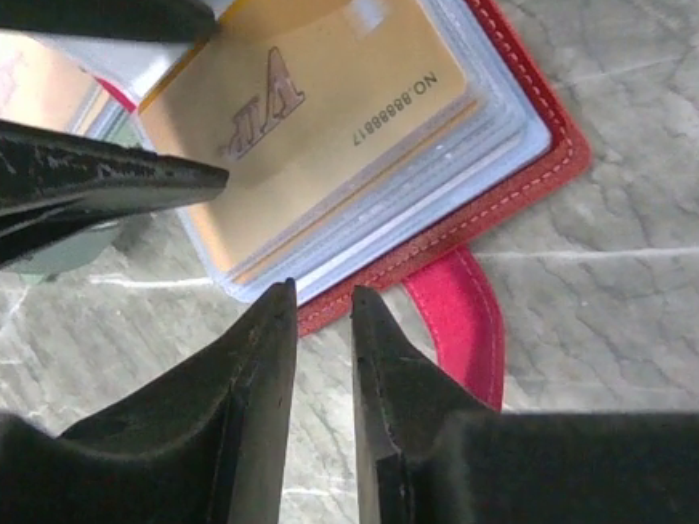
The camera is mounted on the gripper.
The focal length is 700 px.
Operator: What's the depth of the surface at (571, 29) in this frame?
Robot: approx. 14.9 centimetres
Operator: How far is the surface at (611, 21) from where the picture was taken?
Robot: approx. 14.5 centimetres
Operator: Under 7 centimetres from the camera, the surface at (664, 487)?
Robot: yes
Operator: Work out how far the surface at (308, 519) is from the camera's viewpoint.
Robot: approx. 23.8 centimetres
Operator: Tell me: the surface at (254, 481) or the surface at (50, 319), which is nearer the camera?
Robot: the surface at (254, 481)
